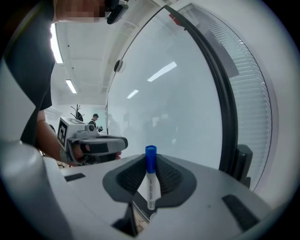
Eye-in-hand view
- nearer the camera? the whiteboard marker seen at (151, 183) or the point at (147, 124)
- The whiteboard marker seen at (151, 183) is in front.
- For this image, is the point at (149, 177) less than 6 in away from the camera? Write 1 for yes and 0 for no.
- 1
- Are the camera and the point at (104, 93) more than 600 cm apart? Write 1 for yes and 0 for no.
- 0
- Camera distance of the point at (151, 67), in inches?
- Close to 7.6 in.
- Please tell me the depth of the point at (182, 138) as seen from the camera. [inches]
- That's 4.9 in.
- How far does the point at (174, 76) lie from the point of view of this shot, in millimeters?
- I'd estimate 132 mm.
